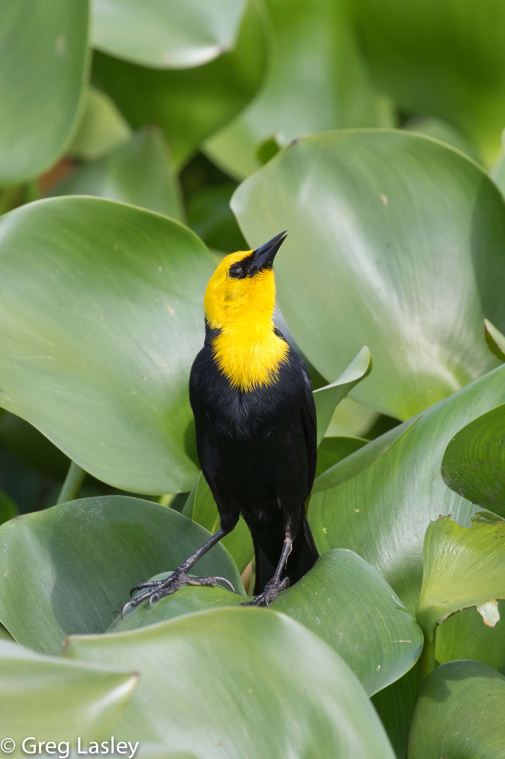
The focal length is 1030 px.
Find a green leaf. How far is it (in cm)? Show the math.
Position in the image: (323, 613)
Opposite edges: (116, 620), (419, 629)
Span in the image = √((419 − 116)² + (629 − 620)²) = 303 px
Actual span ≈ 12.5 cm
Depth = focal length × actual span / span in the image = 1030 × 12.5 / 303 = 42.5 cm
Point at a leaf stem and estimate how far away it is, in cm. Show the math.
Position in the image: (426, 655)
Opposite edges: (420, 689), (434, 625)
Span in the image = √((434 − 420)² + (689 − 625)²) = 66 px
Actual span ≈ 2.9 cm
Depth = focal length × actual span / span in the image = 1030 × 2.9 / 66 = 45.3 cm
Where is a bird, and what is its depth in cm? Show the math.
Position in the image: (252, 429)
Opposite edges: (252, 249), (255, 605)
Span in the image = √((255 − 252)² + (605 − 249)²) = 356 px
Actual span ≈ 17.8 cm
Depth = focal length × actual span / span in the image = 1030 × 17.8 / 356 = 51.5 cm
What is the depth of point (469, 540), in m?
0.44
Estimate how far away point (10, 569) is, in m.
0.46
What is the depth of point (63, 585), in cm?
47.6
